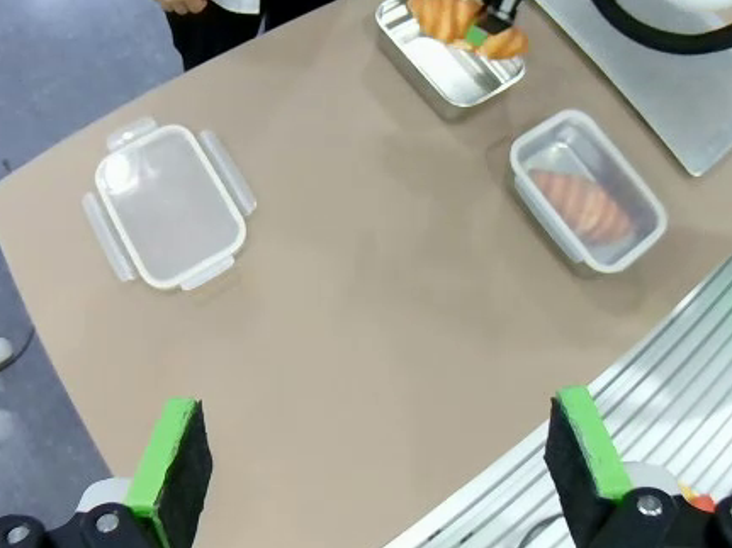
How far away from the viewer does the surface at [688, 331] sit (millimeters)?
~844 millimeters
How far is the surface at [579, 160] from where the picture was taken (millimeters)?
~743 millimeters
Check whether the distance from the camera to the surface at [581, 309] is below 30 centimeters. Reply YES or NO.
NO
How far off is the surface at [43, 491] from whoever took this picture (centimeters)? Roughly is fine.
~139 centimeters
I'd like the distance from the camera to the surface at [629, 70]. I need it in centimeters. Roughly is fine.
~81 centimeters
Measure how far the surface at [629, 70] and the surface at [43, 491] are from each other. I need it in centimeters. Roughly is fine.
~161 centimeters
